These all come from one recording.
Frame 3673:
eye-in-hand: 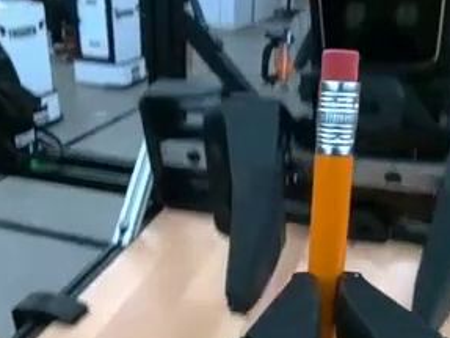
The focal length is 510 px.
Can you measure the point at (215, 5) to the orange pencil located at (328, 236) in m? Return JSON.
{"answer_m": 5.180}
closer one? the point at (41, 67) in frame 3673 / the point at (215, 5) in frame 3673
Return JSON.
{"answer": "point at (41, 67) in frame 3673"}
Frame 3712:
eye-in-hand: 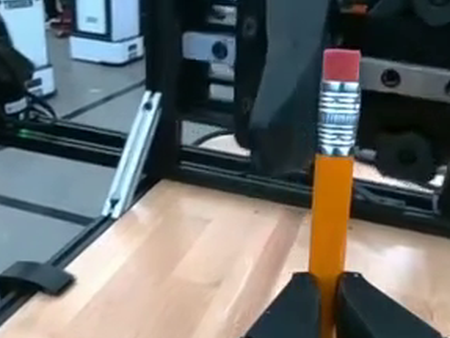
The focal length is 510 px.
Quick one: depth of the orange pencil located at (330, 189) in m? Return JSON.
{"answer_m": 0.102}
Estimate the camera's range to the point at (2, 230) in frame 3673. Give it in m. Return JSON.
{"answer_m": 2.244}
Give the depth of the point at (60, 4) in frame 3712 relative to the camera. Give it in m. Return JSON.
{"answer_m": 4.132}
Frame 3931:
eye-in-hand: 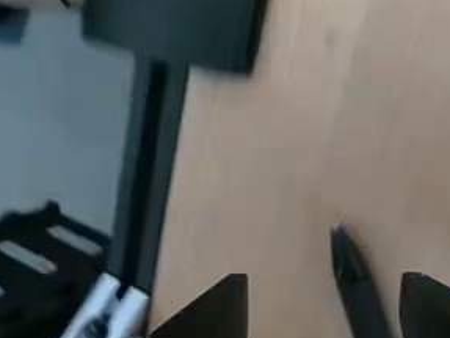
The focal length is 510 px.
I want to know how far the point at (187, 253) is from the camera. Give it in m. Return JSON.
{"answer_m": 0.159}
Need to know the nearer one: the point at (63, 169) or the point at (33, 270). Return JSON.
{"answer": "point at (33, 270)"}
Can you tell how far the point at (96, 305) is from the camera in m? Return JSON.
{"answer_m": 0.171}
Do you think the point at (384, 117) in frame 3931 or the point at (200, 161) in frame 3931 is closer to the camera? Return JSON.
{"answer": "point at (384, 117) in frame 3931"}
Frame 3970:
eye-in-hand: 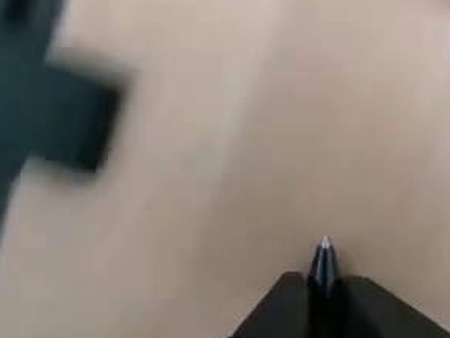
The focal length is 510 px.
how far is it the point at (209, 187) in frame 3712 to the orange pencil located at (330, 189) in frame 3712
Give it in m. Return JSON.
{"answer_m": 0.528}
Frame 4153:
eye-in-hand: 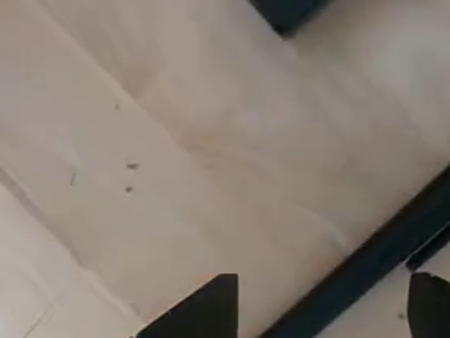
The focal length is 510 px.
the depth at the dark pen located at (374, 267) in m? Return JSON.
{"answer_m": 0.127}
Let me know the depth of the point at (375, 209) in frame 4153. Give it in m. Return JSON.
{"answer_m": 0.129}
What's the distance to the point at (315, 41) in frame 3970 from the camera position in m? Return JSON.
{"answer_m": 0.071}
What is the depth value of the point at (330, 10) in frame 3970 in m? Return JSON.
{"answer_m": 0.071}
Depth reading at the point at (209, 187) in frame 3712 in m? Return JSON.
{"answer_m": 0.628}
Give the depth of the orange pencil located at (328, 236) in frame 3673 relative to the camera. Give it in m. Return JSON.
{"answer_m": 0.102}
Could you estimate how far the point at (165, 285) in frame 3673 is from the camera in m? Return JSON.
{"answer_m": 0.493}
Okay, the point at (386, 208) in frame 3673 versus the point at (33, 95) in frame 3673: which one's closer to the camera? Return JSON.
{"answer": "point at (386, 208) in frame 3673"}
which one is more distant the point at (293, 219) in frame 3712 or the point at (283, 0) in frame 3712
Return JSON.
{"answer": "point at (293, 219) in frame 3712"}
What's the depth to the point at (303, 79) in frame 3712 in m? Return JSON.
{"answer_m": 0.137}
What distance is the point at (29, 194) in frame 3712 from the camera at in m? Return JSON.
{"answer_m": 2.309}
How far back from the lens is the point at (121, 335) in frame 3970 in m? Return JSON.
{"answer_m": 0.082}
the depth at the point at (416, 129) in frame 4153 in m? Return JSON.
{"answer_m": 0.125}
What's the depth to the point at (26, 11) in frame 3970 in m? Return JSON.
{"answer_m": 0.079}
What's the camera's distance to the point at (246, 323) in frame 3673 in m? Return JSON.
{"answer_m": 0.440}
